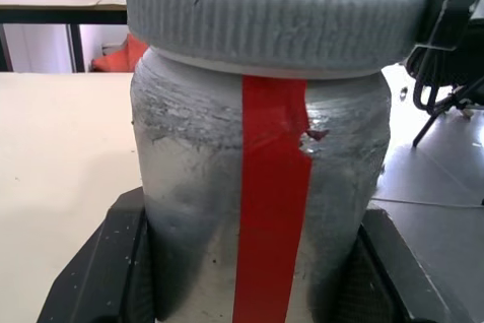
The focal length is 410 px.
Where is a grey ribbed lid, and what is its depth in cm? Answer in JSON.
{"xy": [283, 12], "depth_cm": 5.3}
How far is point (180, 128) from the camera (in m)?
0.061
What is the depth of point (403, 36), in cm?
5.9
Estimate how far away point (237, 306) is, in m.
0.071
